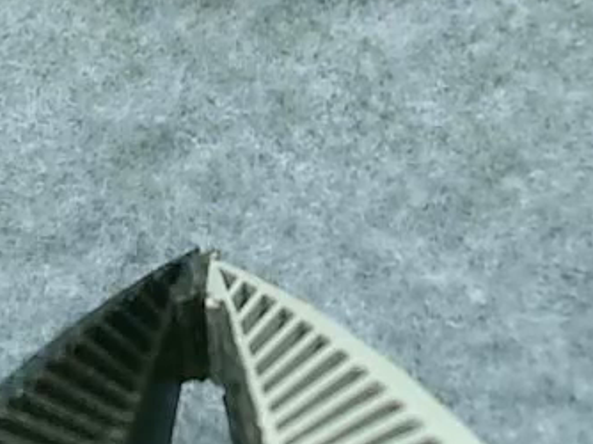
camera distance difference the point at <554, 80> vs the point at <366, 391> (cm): 5.0
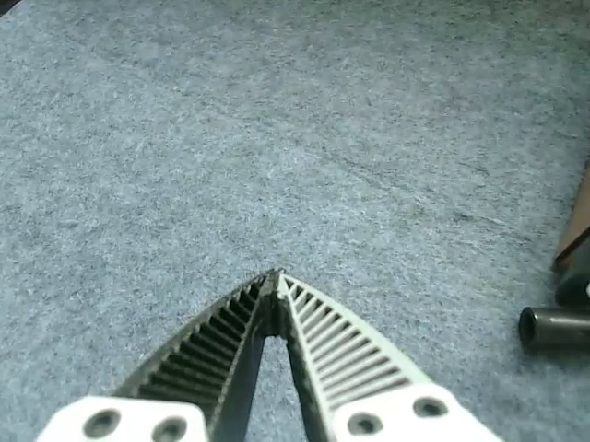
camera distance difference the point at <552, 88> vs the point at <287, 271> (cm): 5.1
